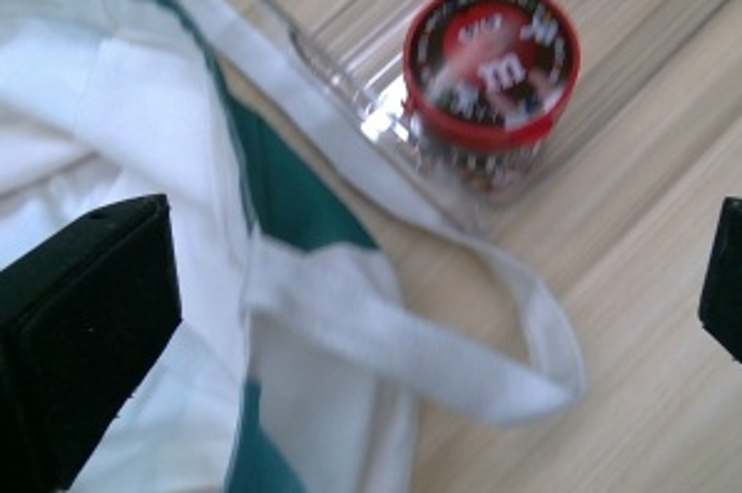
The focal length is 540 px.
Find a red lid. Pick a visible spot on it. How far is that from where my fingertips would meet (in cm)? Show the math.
Where the fingertips would meet: pixel (450, 245), depth ≈ 11.2 cm
Red lid: pixel (491, 46), depth ≈ 19.4 cm
Forward = object depth − fingertip depth = 19.4 − 11.2 = 8.2 cm
Right of the fingertips ≈ 2.3 cm
Down from the fingertips ≈ -6.7 cm
Straight-line distance = √(forward² + right² + down²) = √(8.2² + 2.3² + (-6.7)²) = 10.8 cm
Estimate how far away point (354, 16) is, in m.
0.296
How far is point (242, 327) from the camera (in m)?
0.158
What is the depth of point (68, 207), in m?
0.279
